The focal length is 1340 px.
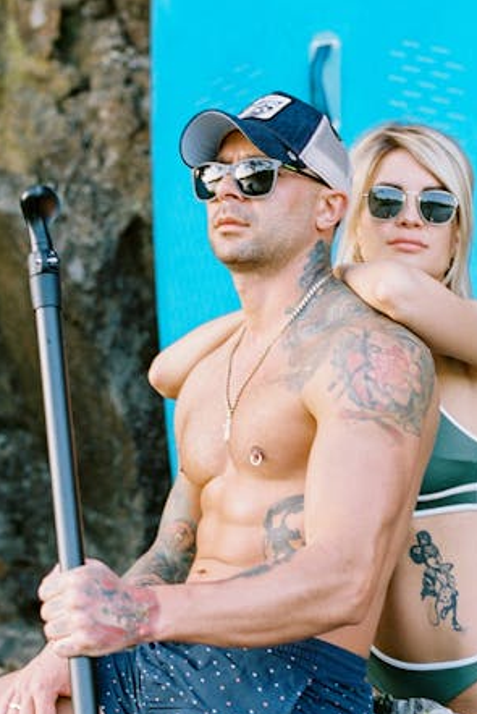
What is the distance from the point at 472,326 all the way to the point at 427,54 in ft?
5.53

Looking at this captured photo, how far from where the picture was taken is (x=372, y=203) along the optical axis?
113 inches

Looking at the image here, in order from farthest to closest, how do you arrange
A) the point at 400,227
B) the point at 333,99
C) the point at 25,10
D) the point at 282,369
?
the point at 25,10
the point at 333,99
the point at 400,227
the point at 282,369

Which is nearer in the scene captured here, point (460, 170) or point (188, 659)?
point (188, 659)

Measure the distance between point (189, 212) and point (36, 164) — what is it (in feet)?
2.61

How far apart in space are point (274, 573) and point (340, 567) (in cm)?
10

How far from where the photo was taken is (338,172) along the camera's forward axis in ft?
7.58

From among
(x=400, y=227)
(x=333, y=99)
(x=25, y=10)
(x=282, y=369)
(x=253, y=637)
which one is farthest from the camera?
(x=25, y=10)

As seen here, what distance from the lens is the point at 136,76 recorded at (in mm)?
4809

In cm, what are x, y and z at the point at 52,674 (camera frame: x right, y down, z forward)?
(-31, 54, 226)

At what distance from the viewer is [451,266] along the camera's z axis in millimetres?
2897

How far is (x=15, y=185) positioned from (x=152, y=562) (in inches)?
100.0

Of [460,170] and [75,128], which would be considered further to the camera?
[75,128]

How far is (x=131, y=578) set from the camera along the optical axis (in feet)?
7.98

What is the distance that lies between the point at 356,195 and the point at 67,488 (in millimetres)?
1262

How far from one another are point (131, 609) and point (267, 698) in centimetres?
33

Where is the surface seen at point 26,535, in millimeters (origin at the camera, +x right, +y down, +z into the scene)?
(-742, 623, 4691)

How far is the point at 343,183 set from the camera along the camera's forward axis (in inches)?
91.0

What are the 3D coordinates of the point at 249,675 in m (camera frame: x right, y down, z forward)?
(0.02, 0.49, 2.06)

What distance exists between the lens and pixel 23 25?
16.2 ft

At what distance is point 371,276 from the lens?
234 centimetres

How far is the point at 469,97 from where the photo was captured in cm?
398

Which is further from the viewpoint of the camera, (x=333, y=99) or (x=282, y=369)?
(x=333, y=99)
